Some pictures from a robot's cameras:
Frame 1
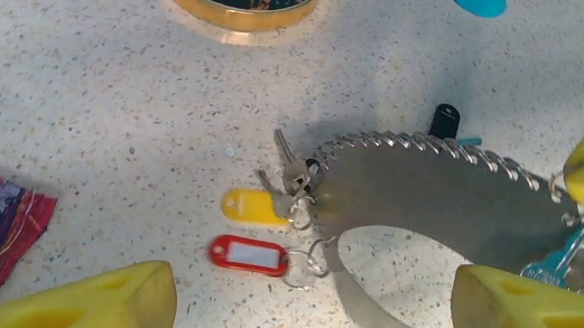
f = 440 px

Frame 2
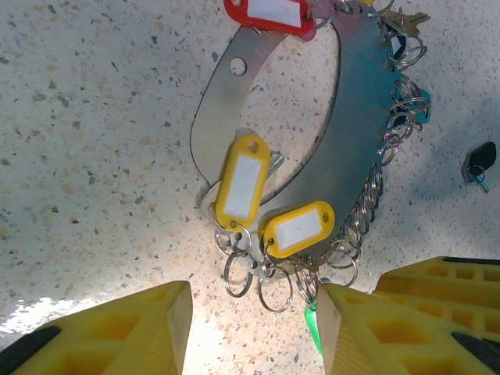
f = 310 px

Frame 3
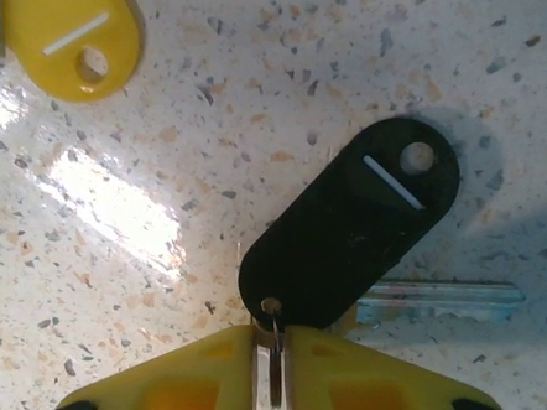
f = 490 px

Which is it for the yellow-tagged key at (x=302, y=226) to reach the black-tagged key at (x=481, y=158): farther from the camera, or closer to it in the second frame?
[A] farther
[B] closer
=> [A]
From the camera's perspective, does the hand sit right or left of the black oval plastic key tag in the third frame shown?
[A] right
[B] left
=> [B]
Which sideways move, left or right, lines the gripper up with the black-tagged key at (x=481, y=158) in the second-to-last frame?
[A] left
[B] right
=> [B]
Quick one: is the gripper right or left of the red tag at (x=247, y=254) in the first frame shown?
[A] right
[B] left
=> [A]
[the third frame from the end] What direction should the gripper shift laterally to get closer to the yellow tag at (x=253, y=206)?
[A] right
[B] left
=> [B]
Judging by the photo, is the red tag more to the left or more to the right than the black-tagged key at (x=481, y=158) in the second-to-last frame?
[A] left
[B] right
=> [A]
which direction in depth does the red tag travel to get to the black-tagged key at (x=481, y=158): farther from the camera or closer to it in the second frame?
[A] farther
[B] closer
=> [A]
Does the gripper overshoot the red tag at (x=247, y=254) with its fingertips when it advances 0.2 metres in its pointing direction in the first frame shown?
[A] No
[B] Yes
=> [B]
